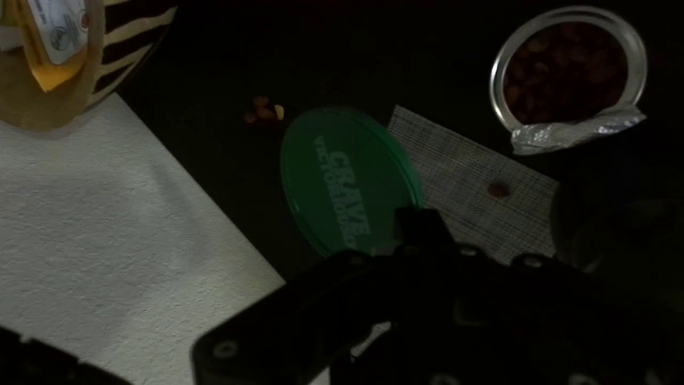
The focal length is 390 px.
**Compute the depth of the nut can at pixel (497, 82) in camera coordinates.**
The depth is 10.4 inches.

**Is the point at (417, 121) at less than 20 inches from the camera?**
yes

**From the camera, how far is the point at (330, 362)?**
It's roughly 4.4 inches from the lens.

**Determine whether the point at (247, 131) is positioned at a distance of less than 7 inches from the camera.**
no

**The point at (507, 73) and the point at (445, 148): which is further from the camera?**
The point at (445, 148) sits farther back.

